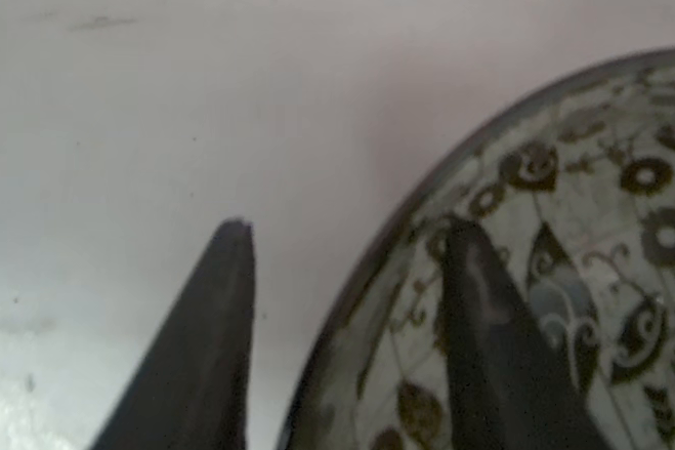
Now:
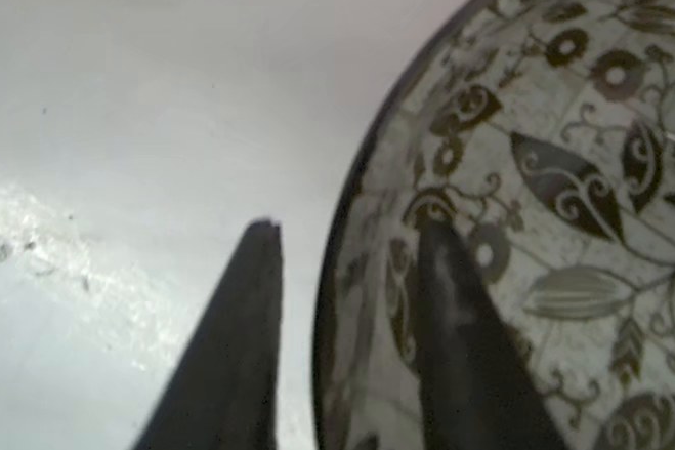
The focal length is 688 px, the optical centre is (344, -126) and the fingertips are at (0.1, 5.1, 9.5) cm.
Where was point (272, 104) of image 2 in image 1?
[254, 159]
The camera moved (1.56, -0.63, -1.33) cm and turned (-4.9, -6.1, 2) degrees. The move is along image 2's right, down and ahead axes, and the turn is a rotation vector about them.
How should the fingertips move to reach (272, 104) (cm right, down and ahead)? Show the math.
Match in image 1: (254, 159)
Lens distortion: small
With the camera's turn undone = (254, 159) rotated by (4.9, 6.1, -2) degrees = (338, 92)
Shift in x = 338 − 272 = 66 px
Pixels from centre = 338 − 344 = -6 px
Depth = (focal length × move right − pixels from centre × move ahead) / shift = (688 × 1.56 − (-6) × (-1.33)) / 66 = (1073.28 − 7.98) / 66 = 1065.3 / 66 = 16.1 cm
Right of the camera ≈ -1.7 cm
Down from the camera ≈ 5.0 cm
From the fingertips = (right, down, depth) − fingertips = (-1.7, 5.0, 16.1) − (0.1, 5.1, 9.5) = (-1.8, -0.1, 6.6) cm
Between the fingers? no
